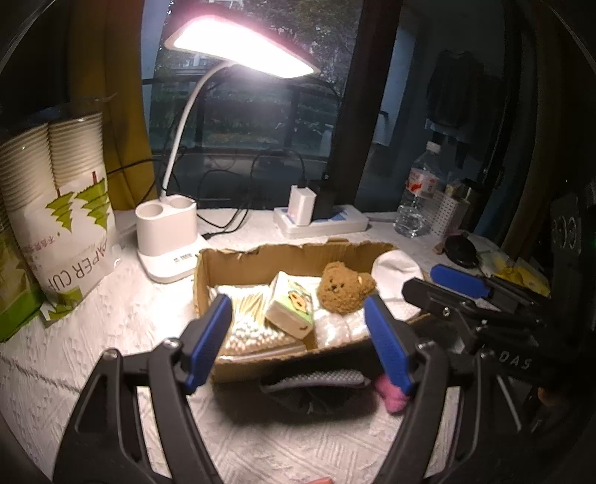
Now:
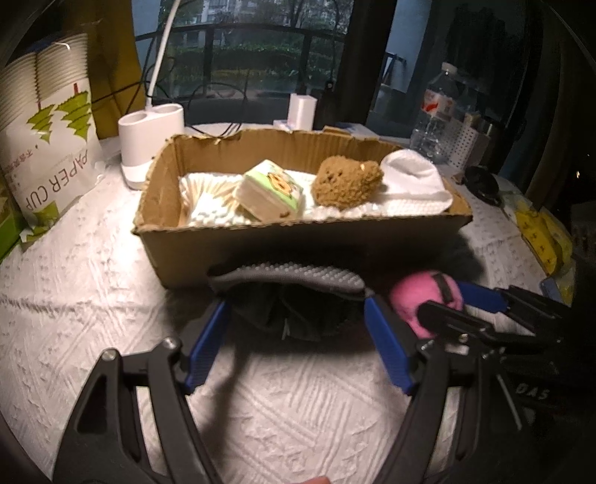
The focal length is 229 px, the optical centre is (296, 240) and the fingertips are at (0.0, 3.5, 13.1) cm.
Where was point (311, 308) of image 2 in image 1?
[328, 395]
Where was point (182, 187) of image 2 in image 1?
[212, 296]
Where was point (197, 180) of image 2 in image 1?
[227, 293]
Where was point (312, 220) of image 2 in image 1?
[332, 345]
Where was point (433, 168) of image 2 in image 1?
[415, 263]
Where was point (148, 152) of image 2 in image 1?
[167, 246]
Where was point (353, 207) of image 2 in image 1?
[352, 312]
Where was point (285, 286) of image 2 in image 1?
[311, 384]
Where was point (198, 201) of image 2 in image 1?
[234, 317]
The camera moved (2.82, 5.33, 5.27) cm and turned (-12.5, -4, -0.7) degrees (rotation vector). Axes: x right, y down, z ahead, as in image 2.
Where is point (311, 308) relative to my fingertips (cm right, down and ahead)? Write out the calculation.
Match in image 1: (328, 395)
Lens distortion: too large to triangulate
Estimated depth ~ 12.5 cm
Right of the camera = (x - centre x) * depth / focal length = (311 - 296) * 12.5 / 229 = 0.8 cm
Down from the camera = (y - centre y) * depth / focal length = (308 - 240) * 12.5 / 229 = 3.7 cm
From the fingertips = (right, down, depth) - fingertips = (0.8, 3.7, 12.5) - (0.0, 3.5, 13.1) = (0.8, 0.2, -0.6) cm
Between the fingers? yes
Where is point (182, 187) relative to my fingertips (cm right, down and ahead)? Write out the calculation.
Match in image 1: (212, 296)
Lens distortion: too large to triangulate
Estimated depth ~ 17.2 cm
Right of the camera ~ -9.6 cm
Down from the camera ~ -4.4 cm
From the fingertips = (right, down, depth) - fingertips = (-9.6, -4.4, 17.2) - (0.0, 3.5, 13.1) = (-9.6, -7.9, 4.1) cm
Between the fingers? no
